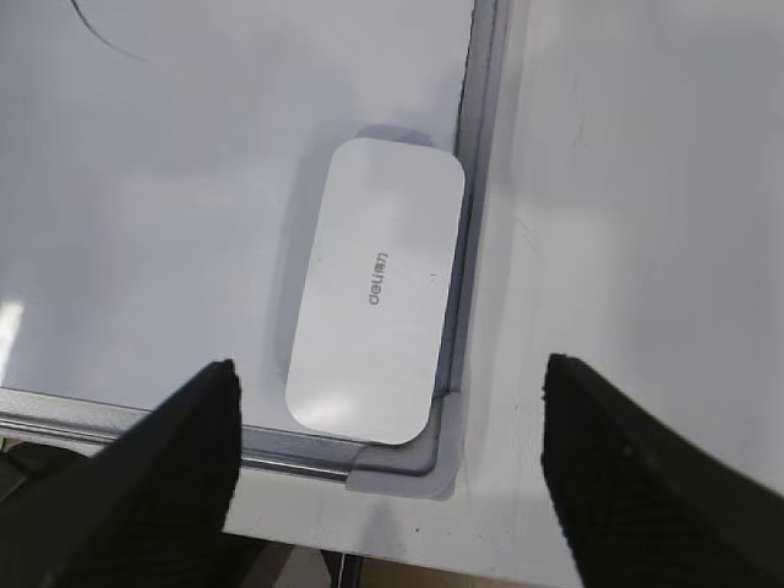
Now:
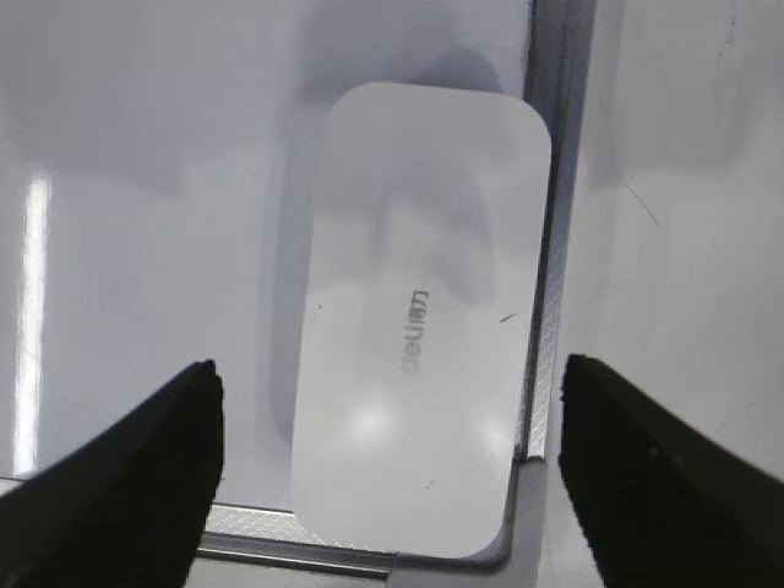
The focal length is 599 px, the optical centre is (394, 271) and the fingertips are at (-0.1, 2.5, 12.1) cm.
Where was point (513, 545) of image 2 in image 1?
[437, 457]
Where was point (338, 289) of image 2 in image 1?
[330, 247]
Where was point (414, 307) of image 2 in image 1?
[378, 262]
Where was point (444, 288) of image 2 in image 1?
[398, 253]
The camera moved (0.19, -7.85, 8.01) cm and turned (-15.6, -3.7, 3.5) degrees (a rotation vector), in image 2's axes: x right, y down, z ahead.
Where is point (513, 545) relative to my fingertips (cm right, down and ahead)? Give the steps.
In image 1: (437, 457)
Lens distortion: small
Corrected for the turn = (437, 457) rotated by (15.6, 3.7, -3.5) degrees = (480, 285)
Parallax in y = 285 - 545 = -260 px
Pixels from centre = 285 - 271 = 14 px
Depth = (focal length * move down - pixels from centre * move ahead) / parallax = (599 * (-7.85) - 14 * 8.01) / (-260) = (-4702.15 - 112.14) / (-260) = -4814.29 / (-260) = 18.5 cm
Right of the camera = (x - centre x) * depth / focal length = (513 - 394) * 18.5 / 599 = 3.7 cm
Down from the camera = (y - centre y) * depth / focal length = (545 - 271) * 18.5 / 599 = 8.5 cm
From the fingertips = (right, down, depth) - fingertips = (3.7, 8.5, 18.5) - (-0.1, 2.5, 12.1) = (3.8, 6.0, 6.4) cm
Between the fingers? no
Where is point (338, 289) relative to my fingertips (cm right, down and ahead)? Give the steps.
In image 1: (330, 247)
Lens distortion: small
Corrected for the turn = (330, 247) rotated by (15.6, 3.7, -3.5) degrees = (360, 81)
Parallax in y = 81 - 289 = -208 px
Pixels from centre = 81 - 271 = -190 px
Depth = (focal length * move down - pixels from centre * move ahead) / parallax = (599 * (-7.85) - (-190) * 8.01) / (-208) = (-4702.15 - (-1521.9)) / (-208) = -3180.25 / (-208) = 15.3 cm
Right of the camera = (x - centre x) * depth / focal length = (338 - 394) * 15.3 / 599 = -1.4 cm
Down from the camera = (y - centre y) * depth / focal length = (289 - 271) * 15.3 / 599 = 0.5 cm
From the fingertips = (right, down, depth) - fingertips = (-1.4, 0.5, 15.3) - (-0.1, 2.5, 12.1) = (-1.3, -2.0, 3.2) cm
Between the fingers? no
